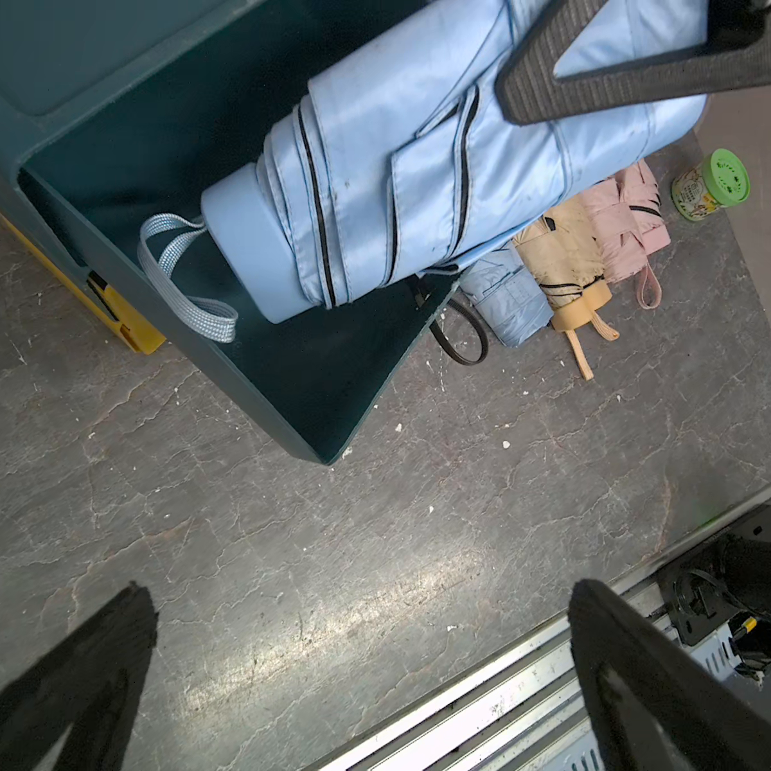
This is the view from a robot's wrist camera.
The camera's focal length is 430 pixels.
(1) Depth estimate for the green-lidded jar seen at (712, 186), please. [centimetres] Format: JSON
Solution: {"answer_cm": 52.6}
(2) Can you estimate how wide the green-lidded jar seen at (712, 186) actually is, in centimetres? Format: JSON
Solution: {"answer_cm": 5.9}
